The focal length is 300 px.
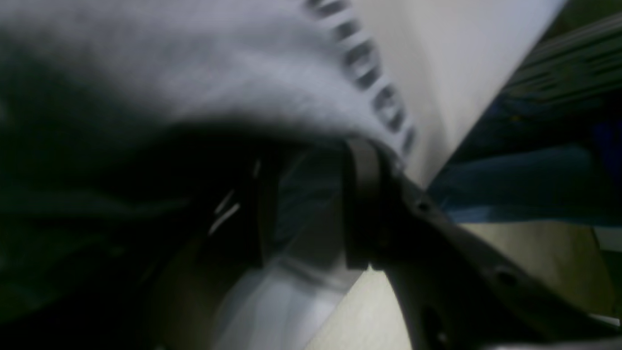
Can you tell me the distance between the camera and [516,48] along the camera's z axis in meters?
0.32

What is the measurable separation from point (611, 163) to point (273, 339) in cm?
77.9

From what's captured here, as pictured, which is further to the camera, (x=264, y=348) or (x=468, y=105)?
(x=468, y=105)

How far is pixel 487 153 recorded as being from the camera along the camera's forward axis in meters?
0.87

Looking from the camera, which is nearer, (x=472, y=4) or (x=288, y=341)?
(x=288, y=341)

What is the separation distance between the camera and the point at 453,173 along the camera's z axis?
929 mm

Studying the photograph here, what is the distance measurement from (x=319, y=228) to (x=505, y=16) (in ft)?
1.01

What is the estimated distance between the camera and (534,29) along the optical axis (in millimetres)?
341

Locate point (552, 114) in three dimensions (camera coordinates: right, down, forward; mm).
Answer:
(561, -140, 681)

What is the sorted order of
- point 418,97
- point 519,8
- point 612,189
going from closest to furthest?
point 418,97 < point 519,8 < point 612,189

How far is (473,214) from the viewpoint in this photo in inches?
35.06

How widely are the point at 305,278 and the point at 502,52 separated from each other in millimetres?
298

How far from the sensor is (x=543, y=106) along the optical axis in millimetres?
680

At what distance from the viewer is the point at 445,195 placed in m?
0.94

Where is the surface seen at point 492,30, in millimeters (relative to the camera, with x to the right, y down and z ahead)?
(181, -144, 295)

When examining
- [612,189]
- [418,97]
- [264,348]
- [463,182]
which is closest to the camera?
[264,348]

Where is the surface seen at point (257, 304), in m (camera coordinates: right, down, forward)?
(-0.029, 0.070, 0.164)

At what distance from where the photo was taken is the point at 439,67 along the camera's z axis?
0.25 meters

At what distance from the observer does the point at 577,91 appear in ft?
2.04

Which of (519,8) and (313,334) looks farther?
(519,8)

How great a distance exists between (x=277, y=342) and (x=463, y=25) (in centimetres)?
29.5

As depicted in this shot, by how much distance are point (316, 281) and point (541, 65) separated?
0.72m
